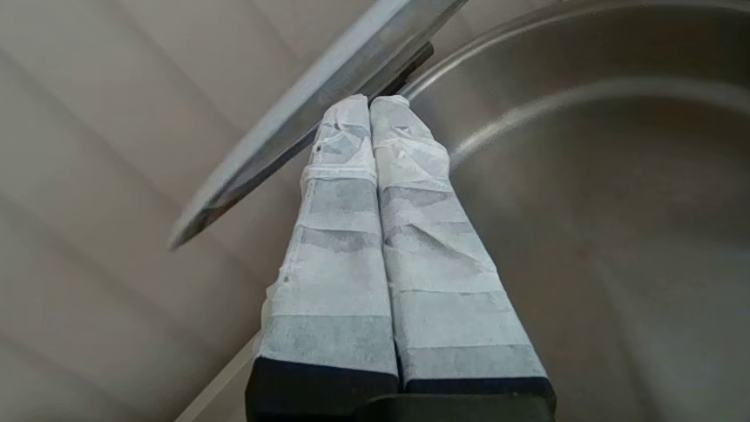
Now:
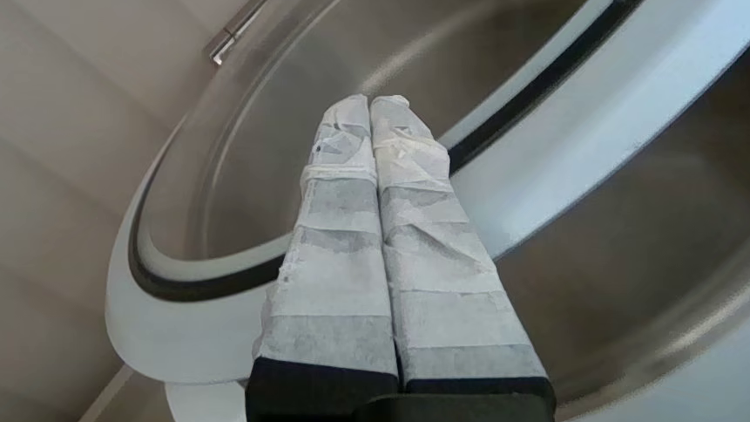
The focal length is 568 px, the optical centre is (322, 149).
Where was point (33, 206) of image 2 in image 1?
[154, 231]
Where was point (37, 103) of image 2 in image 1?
[171, 141]
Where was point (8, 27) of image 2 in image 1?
[158, 75]
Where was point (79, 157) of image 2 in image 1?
[197, 190]
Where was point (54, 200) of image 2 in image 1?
[171, 227]
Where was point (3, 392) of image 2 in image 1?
[104, 395]
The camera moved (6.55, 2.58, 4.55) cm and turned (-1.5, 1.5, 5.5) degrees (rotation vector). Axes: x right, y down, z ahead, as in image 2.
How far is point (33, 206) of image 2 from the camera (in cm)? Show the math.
Same point in image 1: (154, 231)
Lens distortion: small
With the camera's turn undone = (154, 231) rotated by (1.5, -1.5, -5.5) degrees = (146, 233)
Shift in x = 146 - 33 = 113 px
Pixels from centre = 146 - 322 = -176 px
Depth = (focal length * move right - pixels from centre * move ahead) / shift = (568 * 6.55 - (-176) * 4.55) / 113 = (3720.4 - (-800.8)) / 113 = 4521.2 / 113 = 40.0 cm
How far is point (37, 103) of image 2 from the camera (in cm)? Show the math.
Same point in image 1: (171, 141)
Lens distortion: small
With the camera's turn undone = (171, 141) rotated by (1.5, -1.5, -5.5) degrees = (154, 141)
Shift in x = 154 - 37 = 117 px
Pixels from centre = 154 - 322 = -168 px
Depth = (focal length * move right - pixels from centre * move ahead) / shift = (568 * 6.55 - (-168) * 4.55) / 117 = (3720.4 - (-764.4)) / 117 = 4484.8 / 117 = 38.3 cm
